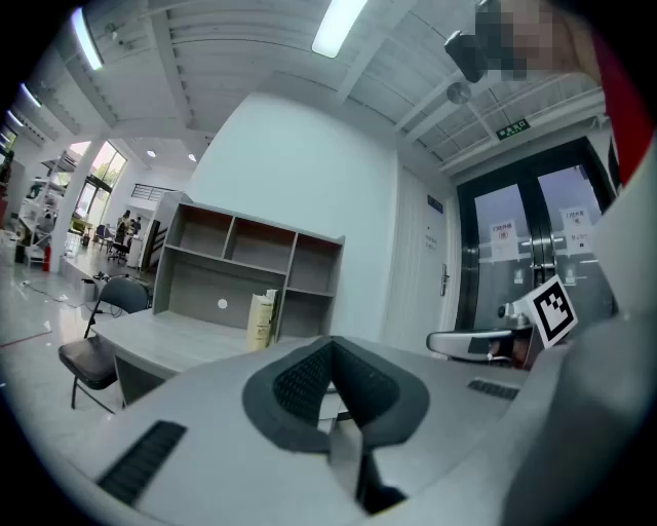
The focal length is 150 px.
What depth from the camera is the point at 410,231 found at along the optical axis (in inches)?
46.66

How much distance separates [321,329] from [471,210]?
207.6 centimetres

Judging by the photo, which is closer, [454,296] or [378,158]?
[378,158]

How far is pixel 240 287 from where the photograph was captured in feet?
2.35

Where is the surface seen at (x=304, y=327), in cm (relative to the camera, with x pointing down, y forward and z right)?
(35.6, 81.7, -14.5)

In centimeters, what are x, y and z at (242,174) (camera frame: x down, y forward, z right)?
(-50.5, 74.1, -49.7)

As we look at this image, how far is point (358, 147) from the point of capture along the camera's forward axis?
1.04 meters

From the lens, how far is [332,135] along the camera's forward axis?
96.4cm

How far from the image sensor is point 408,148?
49.94 inches

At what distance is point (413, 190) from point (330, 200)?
85.9 centimetres

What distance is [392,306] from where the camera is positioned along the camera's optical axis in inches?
42.44

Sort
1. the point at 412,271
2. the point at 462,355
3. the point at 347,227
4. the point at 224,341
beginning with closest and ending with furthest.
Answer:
the point at 462,355 < the point at 224,341 < the point at 347,227 < the point at 412,271

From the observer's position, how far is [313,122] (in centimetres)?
91.3

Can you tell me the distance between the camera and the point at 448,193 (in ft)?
4.91

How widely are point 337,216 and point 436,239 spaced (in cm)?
108.2

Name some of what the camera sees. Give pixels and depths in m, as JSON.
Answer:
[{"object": "books", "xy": [264, 320], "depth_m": 0.495}]

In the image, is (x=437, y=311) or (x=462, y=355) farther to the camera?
(x=437, y=311)

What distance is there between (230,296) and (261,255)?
26.4cm
